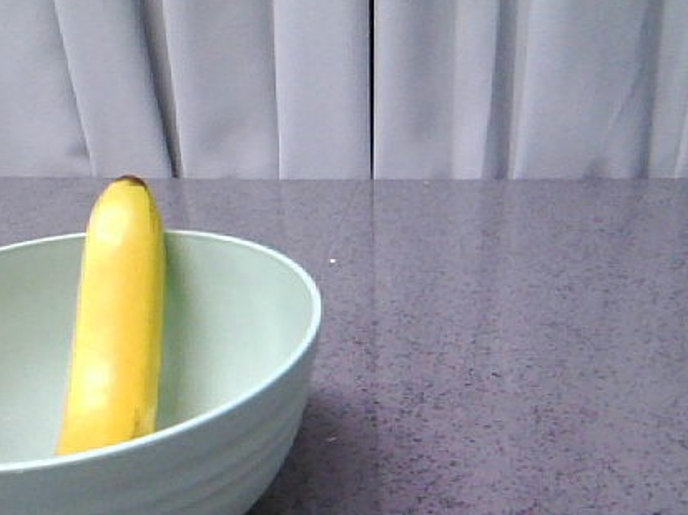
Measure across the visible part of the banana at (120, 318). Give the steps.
Actual span ≈ 3.8 cm
Endpoints: (77, 313), (163, 324)
Apparent span = √((163 - 77)² + (324 - 313)²) = 87 px
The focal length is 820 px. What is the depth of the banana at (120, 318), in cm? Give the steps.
Distance from the camera = focal length · actual span / apparent span = 820 · 3.8 / 87 = 35.8 cm
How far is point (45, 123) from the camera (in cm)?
81.7
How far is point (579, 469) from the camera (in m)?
0.379
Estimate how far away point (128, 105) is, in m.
0.788
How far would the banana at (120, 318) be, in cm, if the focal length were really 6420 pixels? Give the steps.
Distance from the camera = focal length · actual span / apparent span = 6420 · 3.8 / 87 = 280.4 cm
